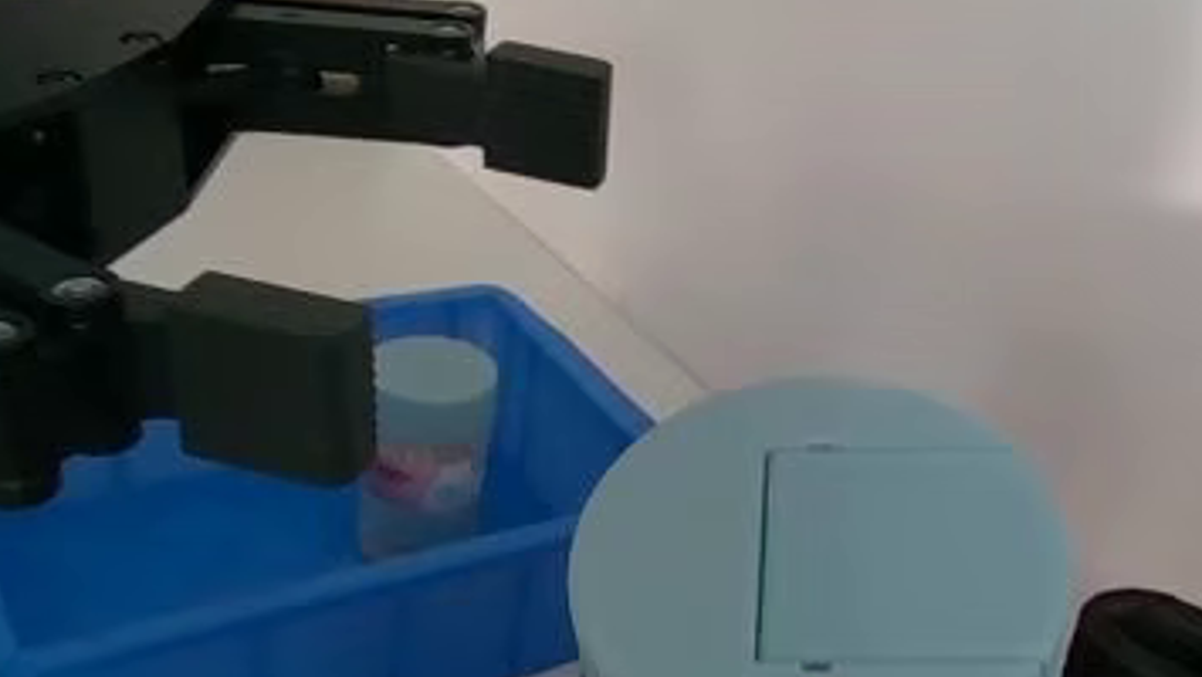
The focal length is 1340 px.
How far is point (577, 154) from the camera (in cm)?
20.9
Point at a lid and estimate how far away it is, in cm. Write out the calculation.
Pixel: (821, 573)
Edges: (577, 631), (1068, 631)
Apparent size = 1068 - 577 = 491 px
Actual size ≈ 4.4 cm
Distance from the camera = focal length × actual size / apparent size = 1340 × 4.4 / 491 = 12.0 cm
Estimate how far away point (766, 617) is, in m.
0.12
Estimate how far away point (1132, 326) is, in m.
0.49
